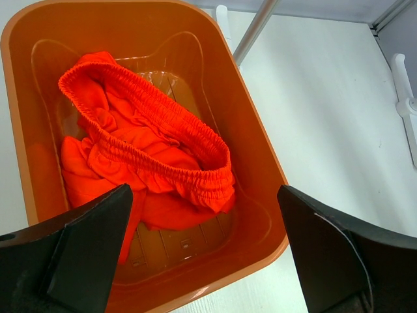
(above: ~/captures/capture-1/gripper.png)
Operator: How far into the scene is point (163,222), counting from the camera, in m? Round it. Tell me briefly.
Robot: Measured from the camera, point (163,222) is 0.37 m away.
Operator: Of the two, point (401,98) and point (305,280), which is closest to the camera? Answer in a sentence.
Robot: Looking at point (401,98) and point (305,280), the camera sits closer to point (305,280).
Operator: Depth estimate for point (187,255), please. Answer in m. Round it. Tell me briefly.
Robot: The depth of point (187,255) is 0.39 m.
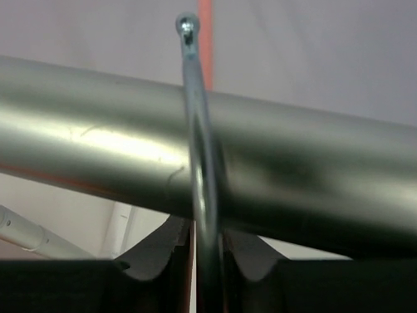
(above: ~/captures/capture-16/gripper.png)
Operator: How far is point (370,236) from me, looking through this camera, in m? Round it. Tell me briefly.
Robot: Looking through the camera, point (370,236) is about 0.09 m away.
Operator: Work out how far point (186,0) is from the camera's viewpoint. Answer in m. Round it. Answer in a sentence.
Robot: In this image, the depth of point (186,0) is roughly 0.32 m.
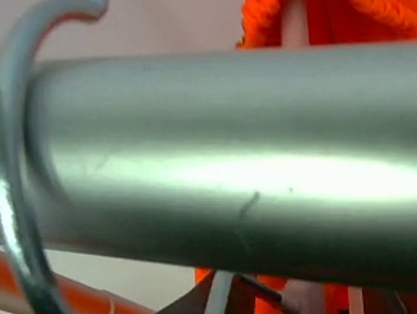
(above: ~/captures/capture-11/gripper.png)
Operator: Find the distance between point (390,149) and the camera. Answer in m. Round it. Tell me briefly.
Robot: The camera is separated from point (390,149) by 0.06 m.
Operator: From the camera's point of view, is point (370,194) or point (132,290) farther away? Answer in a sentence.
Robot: Between point (370,194) and point (132,290), the one that lies farther from the camera is point (132,290).
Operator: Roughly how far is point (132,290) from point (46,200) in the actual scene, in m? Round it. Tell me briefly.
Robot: Point (132,290) and point (46,200) sit about 0.58 m from each other.
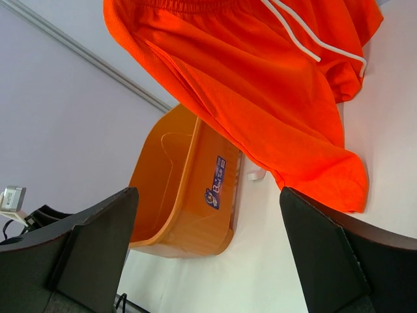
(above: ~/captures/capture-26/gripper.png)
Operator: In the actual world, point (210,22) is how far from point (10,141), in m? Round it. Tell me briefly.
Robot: The 3D distance between point (210,22) and point (10,141) comes to 0.74 m.
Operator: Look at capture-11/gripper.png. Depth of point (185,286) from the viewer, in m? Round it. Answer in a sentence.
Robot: Relative to the camera, point (185,286) sits at a depth of 0.62 m.
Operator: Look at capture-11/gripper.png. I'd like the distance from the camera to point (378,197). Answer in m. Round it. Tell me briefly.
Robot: The camera sees point (378,197) at a depth of 0.06 m.
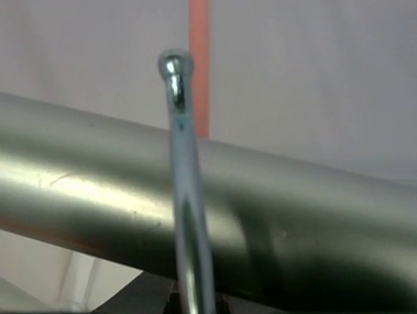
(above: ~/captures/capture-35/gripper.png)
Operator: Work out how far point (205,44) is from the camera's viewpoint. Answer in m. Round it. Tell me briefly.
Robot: The z-distance from the camera to point (205,44) is 0.39 m.
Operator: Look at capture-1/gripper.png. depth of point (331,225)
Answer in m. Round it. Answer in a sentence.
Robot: The distance between the camera and point (331,225) comes out to 0.09 m.
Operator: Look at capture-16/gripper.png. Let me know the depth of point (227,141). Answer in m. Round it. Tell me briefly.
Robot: Measured from the camera, point (227,141) is 0.09 m away.
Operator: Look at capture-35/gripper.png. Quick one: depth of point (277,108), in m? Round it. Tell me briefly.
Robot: The camera sees point (277,108) at a depth of 0.47 m.
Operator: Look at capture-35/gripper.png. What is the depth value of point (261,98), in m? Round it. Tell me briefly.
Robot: In camera coordinates, point (261,98) has a depth of 0.46 m.
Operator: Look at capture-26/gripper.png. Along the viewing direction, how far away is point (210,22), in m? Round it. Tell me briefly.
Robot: The camera depth at point (210,22) is 0.31 m.
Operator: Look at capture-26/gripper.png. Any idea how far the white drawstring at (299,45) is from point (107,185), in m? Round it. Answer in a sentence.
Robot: Point (107,185) lies at a distance from the white drawstring at (299,45) of about 0.78 m.
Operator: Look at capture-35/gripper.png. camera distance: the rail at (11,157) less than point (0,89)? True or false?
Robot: true
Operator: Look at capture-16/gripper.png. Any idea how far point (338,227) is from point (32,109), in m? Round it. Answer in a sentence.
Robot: The real-world distance between point (338,227) and point (32,109) is approximately 0.09 m.
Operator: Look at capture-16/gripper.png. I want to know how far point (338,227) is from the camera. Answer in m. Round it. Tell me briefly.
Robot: Point (338,227) is at a depth of 0.09 m.
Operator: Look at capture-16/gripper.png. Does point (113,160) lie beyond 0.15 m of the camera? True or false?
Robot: false
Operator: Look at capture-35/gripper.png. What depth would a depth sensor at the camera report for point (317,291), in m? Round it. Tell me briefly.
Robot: In camera coordinates, point (317,291) has a depth of 0.09 m.
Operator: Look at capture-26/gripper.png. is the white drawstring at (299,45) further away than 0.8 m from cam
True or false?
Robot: false
